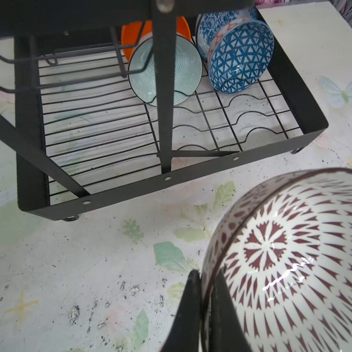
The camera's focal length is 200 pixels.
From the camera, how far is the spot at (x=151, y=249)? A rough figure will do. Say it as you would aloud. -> Twenty-eight centimetres.
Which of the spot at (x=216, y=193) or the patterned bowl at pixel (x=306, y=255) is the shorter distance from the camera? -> The patterned bowl at pixel (x=306, y=255).
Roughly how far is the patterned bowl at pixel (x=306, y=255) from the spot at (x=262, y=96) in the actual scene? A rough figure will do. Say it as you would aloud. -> Thirty centimetres.
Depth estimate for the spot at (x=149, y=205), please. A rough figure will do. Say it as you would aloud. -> Thirty centimetres.
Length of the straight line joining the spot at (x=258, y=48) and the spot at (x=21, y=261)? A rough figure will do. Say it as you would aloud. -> Forty-six centimetres.
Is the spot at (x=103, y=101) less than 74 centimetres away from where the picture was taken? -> Yes.
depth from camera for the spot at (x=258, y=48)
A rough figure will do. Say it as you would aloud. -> Thirty-two centimetres.
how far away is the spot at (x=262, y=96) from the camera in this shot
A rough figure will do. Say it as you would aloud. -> Thirty-five centimetres.
